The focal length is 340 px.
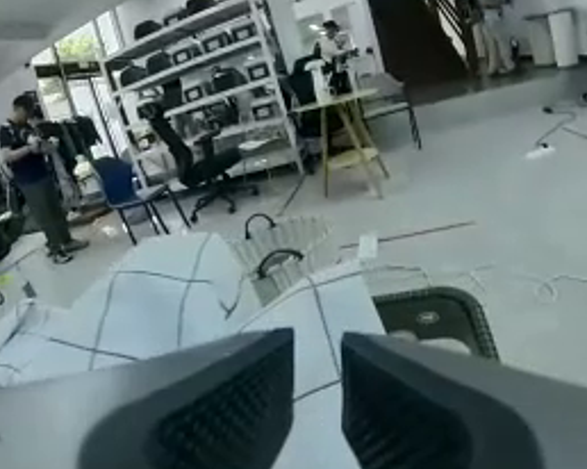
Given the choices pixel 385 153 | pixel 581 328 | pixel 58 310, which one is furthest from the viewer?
pixel 385 153

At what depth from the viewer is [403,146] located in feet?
10.744

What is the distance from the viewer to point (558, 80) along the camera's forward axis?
3030 mm

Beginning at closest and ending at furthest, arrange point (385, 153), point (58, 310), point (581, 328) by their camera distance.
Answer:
1. point (58, 310)
2. point (581, 328)
3. point (385, 153)

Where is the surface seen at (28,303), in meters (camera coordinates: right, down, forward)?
(-0.404, 0.119, 0.466)

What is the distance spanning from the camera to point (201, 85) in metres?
3.529

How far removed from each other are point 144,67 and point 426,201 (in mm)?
3636

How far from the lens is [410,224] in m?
1.865

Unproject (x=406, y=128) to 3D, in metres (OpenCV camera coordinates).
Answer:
(1.268, -1.173, 3.615)

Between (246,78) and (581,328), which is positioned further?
(246,78)

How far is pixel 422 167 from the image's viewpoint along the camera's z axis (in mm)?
2612

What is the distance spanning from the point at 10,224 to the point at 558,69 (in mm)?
5176

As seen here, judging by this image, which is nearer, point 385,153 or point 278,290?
point 278,290

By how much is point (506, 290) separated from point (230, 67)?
3419 mm

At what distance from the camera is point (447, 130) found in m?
3.349

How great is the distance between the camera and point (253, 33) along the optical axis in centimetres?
312.4

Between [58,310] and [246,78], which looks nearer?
[58,310]

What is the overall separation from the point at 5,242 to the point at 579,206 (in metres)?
2.156

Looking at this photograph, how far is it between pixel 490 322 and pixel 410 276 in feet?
1.400

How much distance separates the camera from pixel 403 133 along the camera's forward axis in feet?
11.945

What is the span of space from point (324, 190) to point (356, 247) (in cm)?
108.0

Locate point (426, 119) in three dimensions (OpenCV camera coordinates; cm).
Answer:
(154.1, -130.2, 364.2)

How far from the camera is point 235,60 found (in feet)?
11.639
